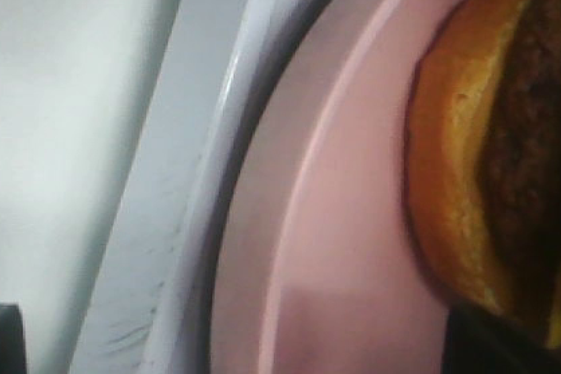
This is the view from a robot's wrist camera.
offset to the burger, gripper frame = 68 mm to the right, 15 mm up and 39 mm forward
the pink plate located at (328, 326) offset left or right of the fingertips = 24 mm to the right
